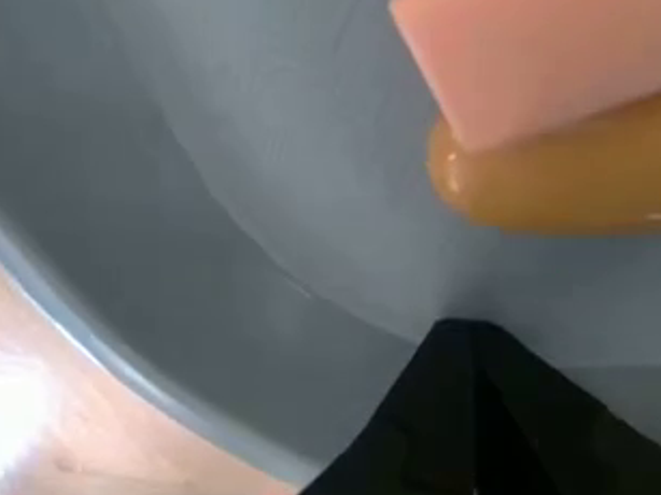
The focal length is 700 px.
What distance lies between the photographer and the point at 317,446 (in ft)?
0.390

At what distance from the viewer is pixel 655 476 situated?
59mm

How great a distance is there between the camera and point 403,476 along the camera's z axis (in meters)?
0.061

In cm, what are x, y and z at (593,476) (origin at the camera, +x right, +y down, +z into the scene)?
(2.3, 2.0, 6.0)

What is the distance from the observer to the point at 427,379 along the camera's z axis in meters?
0.082

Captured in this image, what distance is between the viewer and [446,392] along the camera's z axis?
7.8 centimetres

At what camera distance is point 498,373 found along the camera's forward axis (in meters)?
0.084

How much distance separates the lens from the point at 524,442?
0.069 metres

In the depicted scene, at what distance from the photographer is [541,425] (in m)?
0.070

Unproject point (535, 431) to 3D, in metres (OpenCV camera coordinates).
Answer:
(0.021, 0.019, 0.069)

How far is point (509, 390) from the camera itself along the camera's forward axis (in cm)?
7.9
